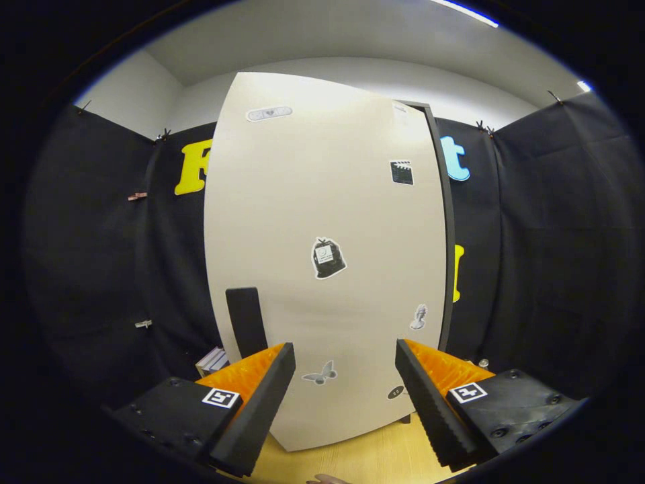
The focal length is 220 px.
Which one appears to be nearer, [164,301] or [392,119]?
[392,119]

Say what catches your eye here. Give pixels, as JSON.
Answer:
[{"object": "dark vertical handle", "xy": [245, 321]}, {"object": "wooden floor", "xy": [365, 457]}, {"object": "cabinet", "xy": [324, 255]}]

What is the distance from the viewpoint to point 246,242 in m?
0.229

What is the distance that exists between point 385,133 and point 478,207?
0.809 meters

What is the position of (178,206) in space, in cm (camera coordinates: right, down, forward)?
(-59.7, -17.1, 75.9)

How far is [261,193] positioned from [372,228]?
0.148 metres

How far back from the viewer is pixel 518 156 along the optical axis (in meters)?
0.643

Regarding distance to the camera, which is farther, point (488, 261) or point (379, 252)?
point (488, 261)

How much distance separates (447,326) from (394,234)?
0.742ft

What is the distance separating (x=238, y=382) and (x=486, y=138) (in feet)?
4.491

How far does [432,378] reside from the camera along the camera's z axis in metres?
0.081

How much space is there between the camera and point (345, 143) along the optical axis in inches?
10.75

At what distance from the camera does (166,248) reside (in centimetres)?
74.2

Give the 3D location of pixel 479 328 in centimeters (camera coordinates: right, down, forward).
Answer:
(78.0, 49.7, 82.0)

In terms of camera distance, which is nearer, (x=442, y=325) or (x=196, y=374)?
(x=442, y=325)

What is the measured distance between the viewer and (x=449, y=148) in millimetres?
818

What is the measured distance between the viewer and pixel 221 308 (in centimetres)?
21.3

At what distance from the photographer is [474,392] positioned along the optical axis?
0.054m
